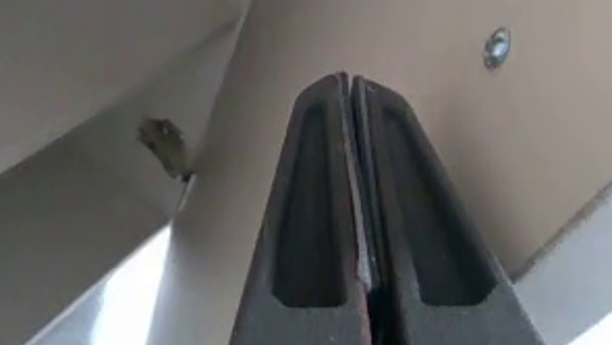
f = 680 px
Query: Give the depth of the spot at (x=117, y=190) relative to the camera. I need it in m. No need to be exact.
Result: 0.68 meters
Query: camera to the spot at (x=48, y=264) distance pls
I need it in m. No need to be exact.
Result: 0.60 meters
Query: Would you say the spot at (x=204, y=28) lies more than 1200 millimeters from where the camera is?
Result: No
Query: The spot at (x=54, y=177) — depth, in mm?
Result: 658 millimeters
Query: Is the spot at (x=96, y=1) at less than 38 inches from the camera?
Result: Yes
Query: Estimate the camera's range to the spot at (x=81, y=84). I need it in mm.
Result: 394 millimeters
